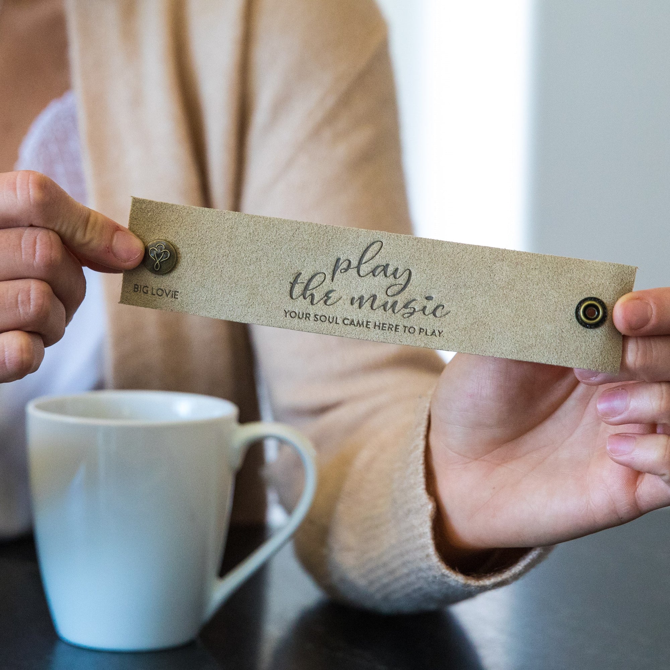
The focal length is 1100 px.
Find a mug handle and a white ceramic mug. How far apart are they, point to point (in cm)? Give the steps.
Mug handle: pixel (295, 516), depth ≈ 47.1 cm
White ceramic mug: pixel (141, 511), depth ≈ 43.3 cm
Difference in the image plane ≈ 6.0 cm
Depth difference = 47.1 − 43.3 = 3.8 cm
Distance = √(difference in the image plane² + depth difference²) = √(6.0² + 3.8²) = 7.1 cm
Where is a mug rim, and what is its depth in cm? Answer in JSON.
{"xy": [120, 422], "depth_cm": 42.6}
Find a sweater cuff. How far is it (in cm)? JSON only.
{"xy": [402, 538], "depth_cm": 47.3}
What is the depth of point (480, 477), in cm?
44.6
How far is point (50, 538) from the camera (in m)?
0.443
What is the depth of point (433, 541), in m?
0.455
